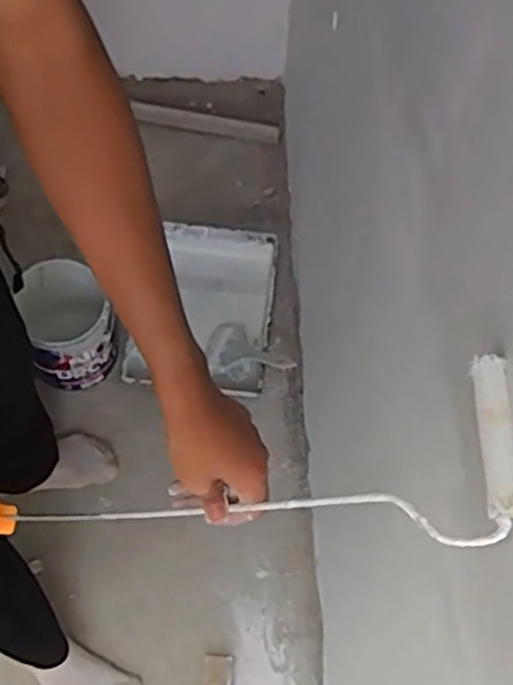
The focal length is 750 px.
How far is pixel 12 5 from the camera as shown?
0.428m

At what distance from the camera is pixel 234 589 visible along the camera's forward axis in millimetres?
1379

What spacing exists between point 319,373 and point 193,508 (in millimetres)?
963

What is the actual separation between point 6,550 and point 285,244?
3.000 feet

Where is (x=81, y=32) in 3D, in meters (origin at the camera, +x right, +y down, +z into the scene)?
(-0.102, -0.176, 0.461)

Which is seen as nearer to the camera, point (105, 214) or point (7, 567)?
point (105, 214)

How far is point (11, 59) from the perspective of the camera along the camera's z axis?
454 millimetres

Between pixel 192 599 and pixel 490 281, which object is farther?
pixel 192 599

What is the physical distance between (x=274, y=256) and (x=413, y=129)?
3.005ft

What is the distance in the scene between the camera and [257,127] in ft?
6.215

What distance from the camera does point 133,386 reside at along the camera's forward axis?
60.63 inches

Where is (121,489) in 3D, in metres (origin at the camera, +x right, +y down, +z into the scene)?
(-0.269, 0.293, 1.448)

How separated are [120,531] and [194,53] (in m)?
1.113

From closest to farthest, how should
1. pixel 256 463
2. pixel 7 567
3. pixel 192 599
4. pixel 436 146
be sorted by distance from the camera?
1. pixel 256 463
2. pixel 436 146
3. pixel 7 567
4. pixel 192 599

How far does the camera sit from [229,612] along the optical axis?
135.5 cm

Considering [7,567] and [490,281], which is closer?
[490,281]

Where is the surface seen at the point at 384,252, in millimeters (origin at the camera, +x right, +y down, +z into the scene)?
(144, -98, 882)

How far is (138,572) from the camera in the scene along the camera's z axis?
1361 millimetres

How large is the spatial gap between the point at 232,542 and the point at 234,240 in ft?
2.212

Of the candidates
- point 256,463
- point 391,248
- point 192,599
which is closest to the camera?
point 256,463

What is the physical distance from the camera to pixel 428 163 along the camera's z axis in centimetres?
74.5

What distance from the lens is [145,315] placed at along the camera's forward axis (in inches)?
20.90

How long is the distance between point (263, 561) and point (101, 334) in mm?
540
